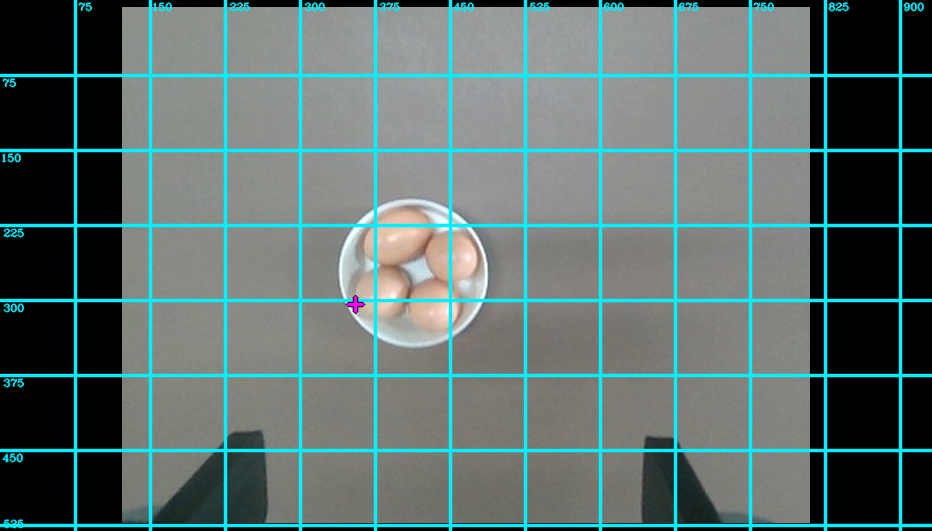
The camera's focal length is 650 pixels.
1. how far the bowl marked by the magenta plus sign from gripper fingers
approx. 0.374 m
